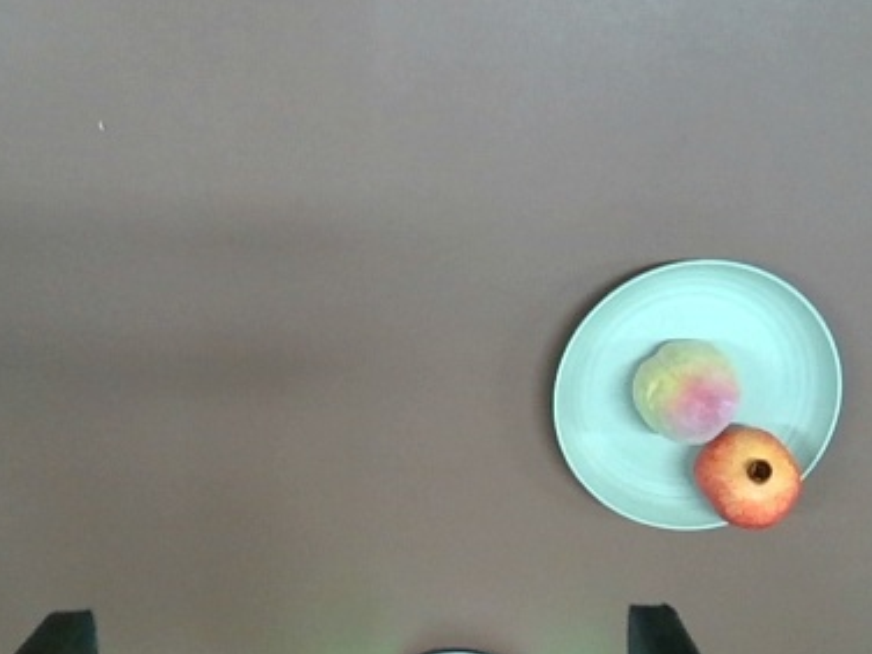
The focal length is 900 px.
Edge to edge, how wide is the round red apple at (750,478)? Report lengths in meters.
0.072
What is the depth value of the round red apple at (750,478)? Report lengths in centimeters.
66.3
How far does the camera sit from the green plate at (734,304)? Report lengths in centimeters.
70.0
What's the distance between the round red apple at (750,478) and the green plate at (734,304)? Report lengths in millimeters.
134
